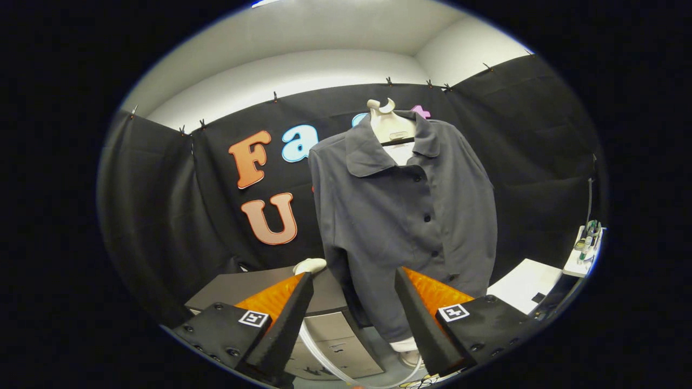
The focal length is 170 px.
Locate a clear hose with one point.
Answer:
(324, 362)

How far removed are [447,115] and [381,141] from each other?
118.5 centimetres

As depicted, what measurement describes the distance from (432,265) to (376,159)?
0.290 metres

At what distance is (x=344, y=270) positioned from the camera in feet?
1.170

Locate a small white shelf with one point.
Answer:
(581, 259)

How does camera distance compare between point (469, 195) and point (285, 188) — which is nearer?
point (469, 195)

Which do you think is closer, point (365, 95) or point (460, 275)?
point (460, 275)

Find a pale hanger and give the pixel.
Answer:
(391, 126)

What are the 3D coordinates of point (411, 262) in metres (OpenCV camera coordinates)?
(0.126, 0.157, 0.325)

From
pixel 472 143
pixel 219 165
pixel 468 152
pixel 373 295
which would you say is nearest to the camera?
pixel 373 295

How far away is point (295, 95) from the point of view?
92.3cm

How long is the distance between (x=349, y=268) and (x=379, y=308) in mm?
135

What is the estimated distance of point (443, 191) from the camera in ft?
1.153

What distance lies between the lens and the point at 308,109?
0.936 m

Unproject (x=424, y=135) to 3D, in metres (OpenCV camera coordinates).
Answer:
(0.172, -0.168, 0.359)

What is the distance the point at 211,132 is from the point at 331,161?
109.7cm

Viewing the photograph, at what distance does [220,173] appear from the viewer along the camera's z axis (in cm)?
83.8

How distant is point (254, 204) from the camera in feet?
2.991

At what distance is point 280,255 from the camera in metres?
0.965

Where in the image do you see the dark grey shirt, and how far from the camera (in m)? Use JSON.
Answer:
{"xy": [402, 215], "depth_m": 0.333}

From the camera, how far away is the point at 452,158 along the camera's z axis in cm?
36.9

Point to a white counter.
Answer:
(527, 283)
